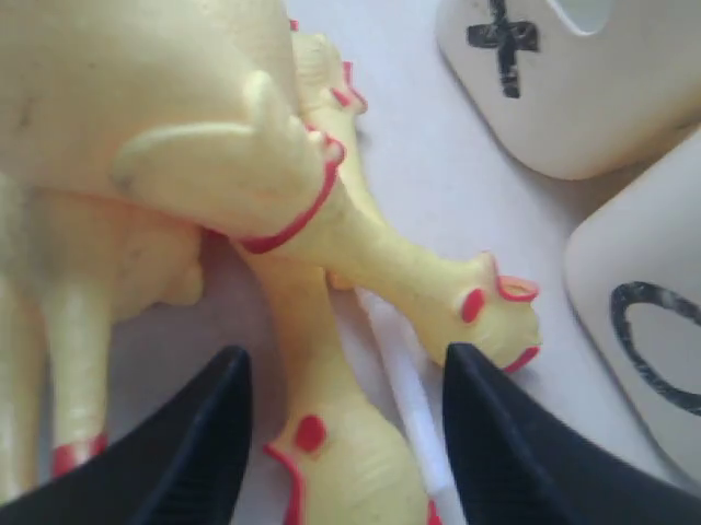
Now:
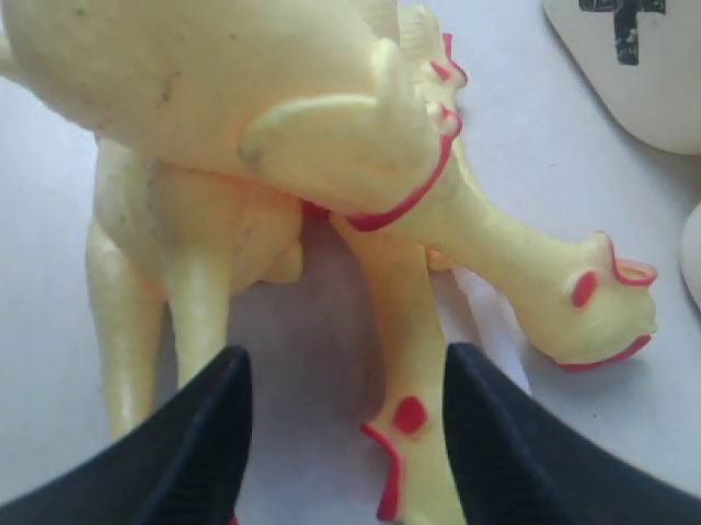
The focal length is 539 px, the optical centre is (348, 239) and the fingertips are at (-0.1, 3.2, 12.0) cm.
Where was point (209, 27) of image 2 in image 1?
[66, 55]
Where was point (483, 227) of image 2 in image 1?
[372, 249]
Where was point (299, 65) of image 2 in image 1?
[167, 93]
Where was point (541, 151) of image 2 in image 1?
[438, 176]
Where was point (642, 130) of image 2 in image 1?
[528, 158]
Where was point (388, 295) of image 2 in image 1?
[287, 316]
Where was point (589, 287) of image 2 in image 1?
[477, 303]
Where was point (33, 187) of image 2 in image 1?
out of view
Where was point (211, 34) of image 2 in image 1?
[69, 62]
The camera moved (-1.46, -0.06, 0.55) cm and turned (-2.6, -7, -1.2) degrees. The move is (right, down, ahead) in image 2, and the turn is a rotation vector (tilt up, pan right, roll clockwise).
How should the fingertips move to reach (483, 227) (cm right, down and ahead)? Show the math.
Same point in image 1: (372, 249)
Lens distortion: small
With the camera's turn undone = (372, 249) rotated by (2.6, 7, 1.2) degrees = (439, 226)
Disparity in x = 439 - 483 = -44 px
Pixels from centre = 439 - 348 = 91 px
Depth = (focal length * move right - pixels from centre * move ahead) / disparity = (539 * (-1.46) - 91 * 0.55) / (-44) = (-786.94 - 50.05) / (-44) = -836.99 / (-44) = 19.0 cm
Right of the camera = (x - centre x) * depth / focal length = (483 - 348) * 19.0 / 539 = 4.8 cm
Down from the camera = (y - centre y) * depth / focal length = (227 - 239) * 19.0 / 539 = -0.4 cm
Offset = (right, down, depth) - fingertips = (4.8, -0.4, 19.0) - (-0.1, 3.2, 12.0) = (4.9, -3.6, 7.0) cm
Would the fingertips close on that exact spot? no
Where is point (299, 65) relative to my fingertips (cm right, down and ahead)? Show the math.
Same point in image 1: (167, 93)
Lens distortion: small
With the camera's turn undone = (167, 93) rotated by (2.6, 7, 1.2) degrees = (239, 69)
Disparity in x = 239 - 299 = -60 px
Pixels from centre = 239 - 348 = -109 px
Depth = (focal length * move right - pixels from centre * move ahead) / disparity = (539 * (-1.46) - (-109) * 0.55) / (-60) = (-786.94 - (-59.95)) / (-60) = -726.99 / (-60) = 12.1 cm
Right of the camera = (x - centre x) * depth / focal length = (299 - 348) * 12.1 / 539 = -1.1 cm
Down from the camera = (y - centre y) * depth / focal length = (65 - 239) * 12.1 / 539 = -3.9 cm
Offset = (right, down, depth) - fingertips = (-1.1, -3.9, 12.1) - (-0.1, 3.2, 12.0) = (-1.0, -7.1, 0.1) cm
Would the fingertips close on that exact spot? no
